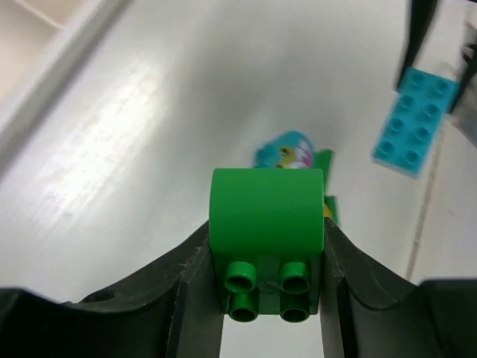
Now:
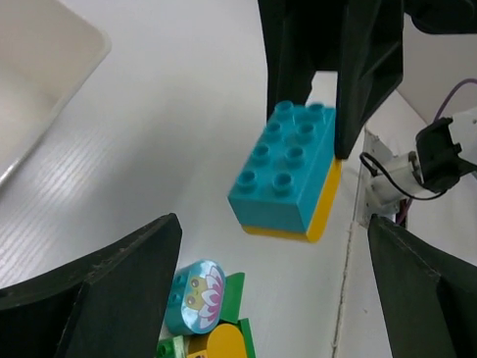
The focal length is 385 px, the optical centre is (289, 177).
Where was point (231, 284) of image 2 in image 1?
[319, 159]
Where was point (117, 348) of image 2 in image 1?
on the gripper
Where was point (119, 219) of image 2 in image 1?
[211, 82]
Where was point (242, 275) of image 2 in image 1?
[330, 152]
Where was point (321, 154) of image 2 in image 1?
moved
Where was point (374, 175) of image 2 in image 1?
[475, 73]
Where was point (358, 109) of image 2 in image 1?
moved
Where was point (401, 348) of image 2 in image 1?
on the gripper
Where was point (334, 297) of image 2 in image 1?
[420, 195]
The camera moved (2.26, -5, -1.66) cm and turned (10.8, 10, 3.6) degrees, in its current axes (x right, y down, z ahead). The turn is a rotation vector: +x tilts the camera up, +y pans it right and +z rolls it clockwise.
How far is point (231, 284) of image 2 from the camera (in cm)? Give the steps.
Same point in image 1: (319, 159)
Lens distortion: small
Corrected for the turn = (319, 159) rotated by (-10.8, -10, -3.6) degrees = (253, 232)
Disparity in y = 232 - 284 = -52 px
Pixels from centre = 232 - 177 = 55 px
Depth = (focal length * move down - pixels from centre * move ahead) / disparity = (385 * (-5) - 55 * (-1.66)) / (-52) = (-1925 - (-91.3)) / (-52) = -1833.7 / (-52) = 35.3 cm
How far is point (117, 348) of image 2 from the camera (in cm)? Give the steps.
Same point in image 1: it moves with the camera, so can't triangulate
Depth by eye: about 9.7 cm
